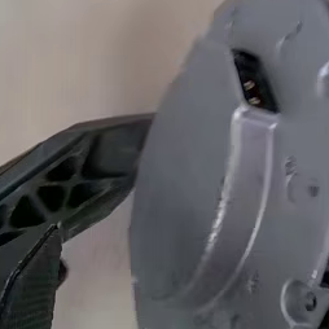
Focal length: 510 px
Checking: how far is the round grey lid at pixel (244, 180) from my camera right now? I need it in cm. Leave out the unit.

8.4

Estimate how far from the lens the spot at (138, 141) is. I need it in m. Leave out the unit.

0.150

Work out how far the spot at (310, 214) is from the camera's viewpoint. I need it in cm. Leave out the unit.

7.3

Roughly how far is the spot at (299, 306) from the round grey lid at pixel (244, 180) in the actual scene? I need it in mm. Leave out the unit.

22

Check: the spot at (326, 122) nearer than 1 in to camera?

No

